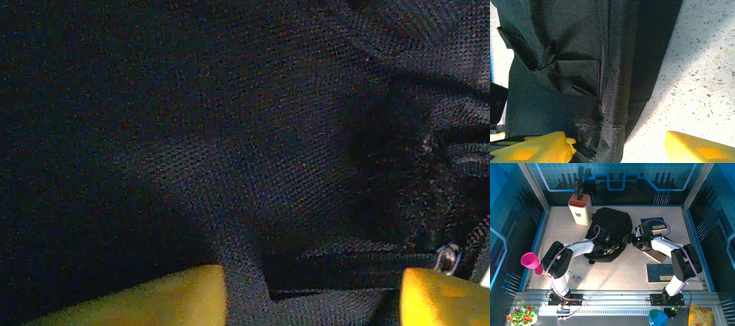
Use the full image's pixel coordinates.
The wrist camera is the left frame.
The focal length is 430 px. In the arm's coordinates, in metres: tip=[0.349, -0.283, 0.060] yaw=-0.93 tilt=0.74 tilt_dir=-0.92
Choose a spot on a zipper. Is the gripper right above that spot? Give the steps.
Zipper: pixel (351, 263)
Where the gripper would land: (301, 279)
Gap right in the picture ≈ 0.012 m
Gap up in the picture ≈ 0.000 m
Picture right, in the arm's axes = (cos(yaw), sin(yaw)) = (cos(-0.93), sin(-0.93)) = (0.598, -0.802)
Picture up, in the arm's axes = (-sin(yaw), cos(yaw)) = (0.802, 0.598)
Move = gap right × picture right + gap up × picture up = 0.012 × (0.598, -0.802) + 0.000 × (0.802, 0.598) = (0.007, -0.010) m
New position = tip + move = (0.349, -0.283) + (0.007, -0.010) = (0.356, -0.293) m
Length of the move = √(0.007² + (-0.010)²) = 0.012 m
Lined up (within 0.02 m)? 0.012 < 0.02, so yes
